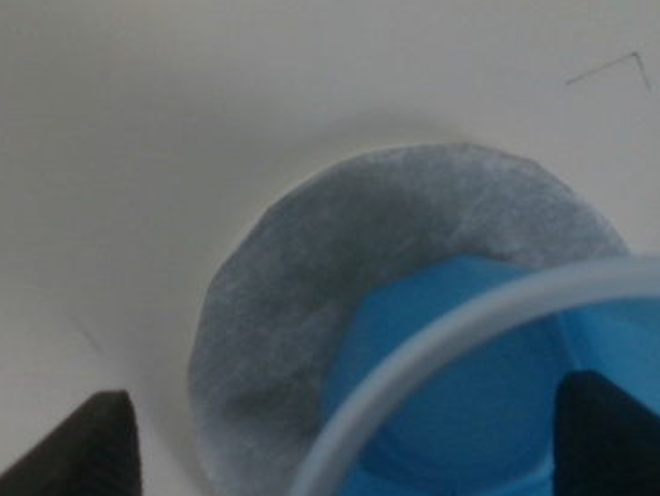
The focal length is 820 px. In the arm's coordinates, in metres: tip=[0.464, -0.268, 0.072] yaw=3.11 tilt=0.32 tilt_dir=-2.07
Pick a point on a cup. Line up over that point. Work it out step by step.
Cup: at (474, 386)
Spot straight below the gripper: (325, 394)
Error right in the image ≈ 0.029 m
Error up in the image ≈ -0.001 m
Image right, in the arm's axes = (cos(yaw), sin(yaw)) = (cos(3.11), sin(3.11)) = (-1.000, 0.032)
Image up, in the arm's axes = (-sin(yaw), cos(yaw)) = (-0.032, -1.000)
Move = error right · image right + error up · image up = 0.029 · (-1.000, 0.032) + (-0.001) · (-0.032, -1.000) = (-0.029, 0.002) m
Target = tip + move = (0.464, -0.268) + (-0.029, 0.002) = (0.435, -0.266) m
Distance to move = √((-0.029)² + 0.002²) = 0.029 m
Lined up already (within 0.02 m)? 0.029 ≥ 0.02, so no
